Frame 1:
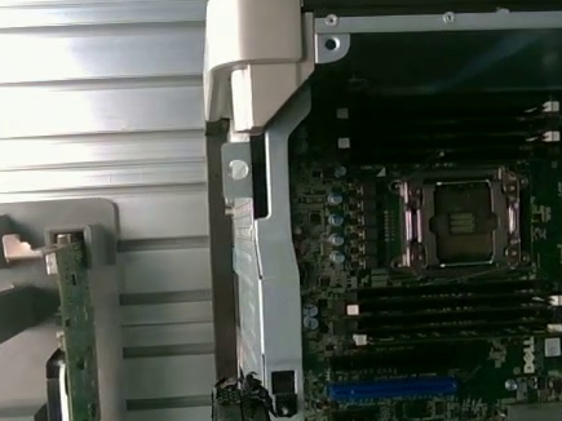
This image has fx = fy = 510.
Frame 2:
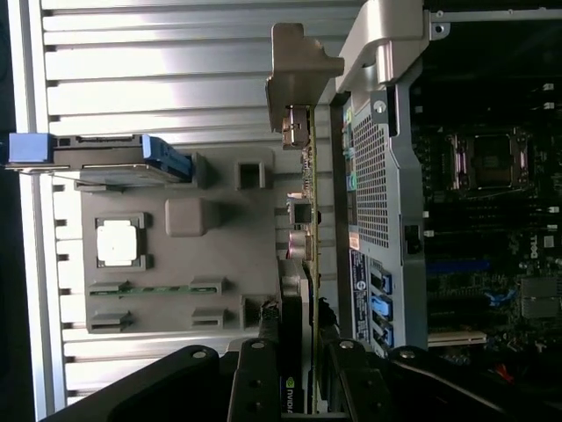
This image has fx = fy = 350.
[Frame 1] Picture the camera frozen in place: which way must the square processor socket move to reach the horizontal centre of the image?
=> left
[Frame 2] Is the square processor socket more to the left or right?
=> right
